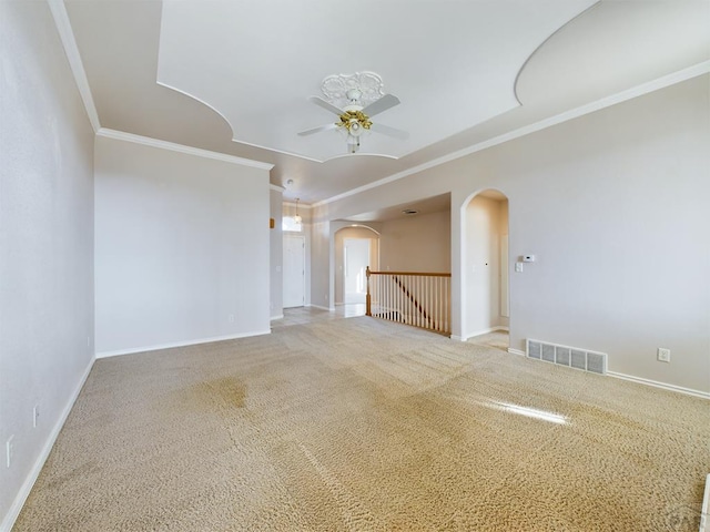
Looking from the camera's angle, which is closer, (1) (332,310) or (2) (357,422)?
(2) (357,422)

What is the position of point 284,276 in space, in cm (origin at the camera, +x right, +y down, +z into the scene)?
(-197, 29, 802)

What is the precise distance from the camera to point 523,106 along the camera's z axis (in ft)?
10.2

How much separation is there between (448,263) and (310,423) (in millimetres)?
5080

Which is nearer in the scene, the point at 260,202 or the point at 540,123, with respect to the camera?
the point at 540,123

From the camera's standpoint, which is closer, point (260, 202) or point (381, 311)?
point (260, 202)

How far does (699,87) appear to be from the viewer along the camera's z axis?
8.24 ft

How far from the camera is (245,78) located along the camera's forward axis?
103 inches

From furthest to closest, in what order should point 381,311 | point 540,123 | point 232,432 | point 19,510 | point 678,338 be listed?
point 381,311 → point 540,123 → point 678,338 → point 232,432 → point 19,510

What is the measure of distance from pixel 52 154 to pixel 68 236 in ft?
2.40

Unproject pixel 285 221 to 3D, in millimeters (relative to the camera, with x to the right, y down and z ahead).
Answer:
(-1833, -1188, 7578)

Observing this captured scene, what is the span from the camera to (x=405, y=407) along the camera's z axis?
2420 millimetres

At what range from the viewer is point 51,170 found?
199 centimetres

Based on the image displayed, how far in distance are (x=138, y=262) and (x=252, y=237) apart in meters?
1.61

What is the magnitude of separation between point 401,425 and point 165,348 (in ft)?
11.8

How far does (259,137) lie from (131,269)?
2.47m

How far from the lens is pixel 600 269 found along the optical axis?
3.08 meters

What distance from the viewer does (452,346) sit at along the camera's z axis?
4207mm

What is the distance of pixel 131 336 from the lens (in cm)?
387

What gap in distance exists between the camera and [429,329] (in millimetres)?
5422

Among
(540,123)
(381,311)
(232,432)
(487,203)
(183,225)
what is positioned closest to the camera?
(232,432)

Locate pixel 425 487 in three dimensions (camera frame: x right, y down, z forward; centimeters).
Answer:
(38, 119, 155)

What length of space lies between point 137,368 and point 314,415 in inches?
95.0
